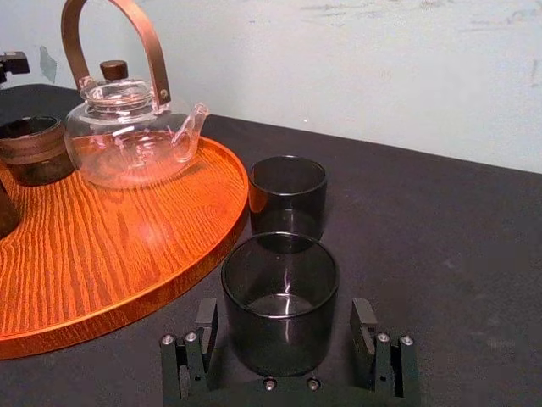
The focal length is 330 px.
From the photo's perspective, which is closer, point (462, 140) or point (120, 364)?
point (120, 364)

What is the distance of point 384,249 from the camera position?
0.280 meters

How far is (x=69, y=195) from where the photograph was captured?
1.185 feet

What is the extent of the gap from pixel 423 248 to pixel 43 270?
0.312 m

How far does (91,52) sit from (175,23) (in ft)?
0.798

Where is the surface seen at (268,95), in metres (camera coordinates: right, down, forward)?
(-0.008, -0.174, 0.513)

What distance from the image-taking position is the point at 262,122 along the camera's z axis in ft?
1.776

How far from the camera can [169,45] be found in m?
0.556

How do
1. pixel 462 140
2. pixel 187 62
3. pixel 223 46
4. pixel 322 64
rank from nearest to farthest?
pixel 462 140
pixel 322 64
pixel 223 46
pixel 187 62

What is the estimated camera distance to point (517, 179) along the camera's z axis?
369mm

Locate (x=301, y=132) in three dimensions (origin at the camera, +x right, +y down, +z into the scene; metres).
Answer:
(0.043, -0.112, 0.492)

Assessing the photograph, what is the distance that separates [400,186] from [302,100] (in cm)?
20.8

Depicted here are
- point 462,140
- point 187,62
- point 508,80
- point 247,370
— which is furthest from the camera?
point 187,62

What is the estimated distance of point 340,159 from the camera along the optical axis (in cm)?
41.8

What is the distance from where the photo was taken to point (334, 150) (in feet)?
1.442

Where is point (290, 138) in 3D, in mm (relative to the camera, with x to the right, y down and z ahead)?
(26, -100, 476)

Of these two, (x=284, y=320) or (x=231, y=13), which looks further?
(x=231, y=13)

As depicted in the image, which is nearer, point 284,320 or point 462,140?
point 284,320

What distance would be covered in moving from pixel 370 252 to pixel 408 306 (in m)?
0.058

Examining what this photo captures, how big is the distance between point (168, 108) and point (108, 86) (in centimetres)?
6.6

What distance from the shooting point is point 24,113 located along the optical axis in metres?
0.610

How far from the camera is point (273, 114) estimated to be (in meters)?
0.525

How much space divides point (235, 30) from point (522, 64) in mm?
364
